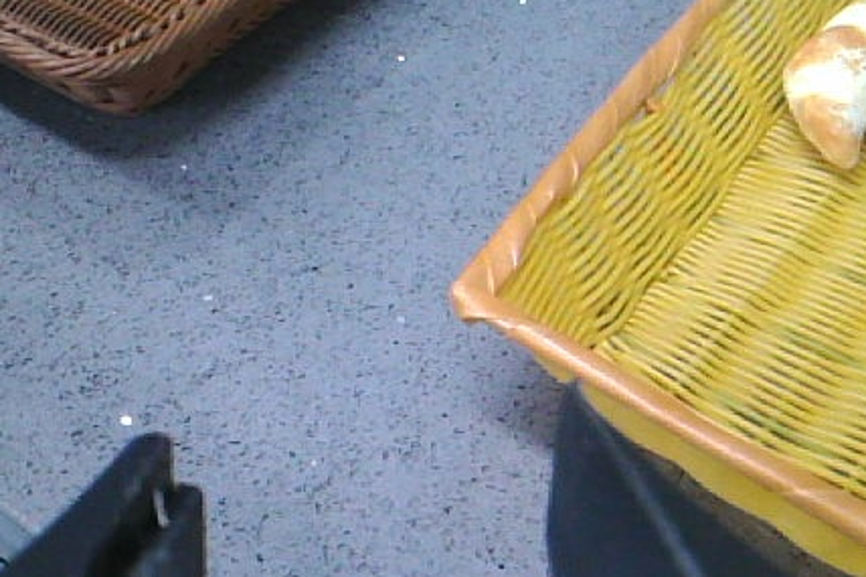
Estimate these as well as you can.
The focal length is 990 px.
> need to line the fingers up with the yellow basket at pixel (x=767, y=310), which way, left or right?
To bring the tool in line with the yellow basket at pixel (x=767, y=310), nudge it right.
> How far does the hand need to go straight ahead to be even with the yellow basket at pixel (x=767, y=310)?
The approach depth from the fingertips to the yellow basket at pixel (x=767, y=310) is about 10.0 inches.
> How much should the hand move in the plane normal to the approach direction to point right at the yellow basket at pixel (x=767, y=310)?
In the end effector's frame, pointing the fingers straight at the yellow basket at pixel (x=767, y=310) calls for a shift of 6.2 inches to the right and 3.8 inches down.
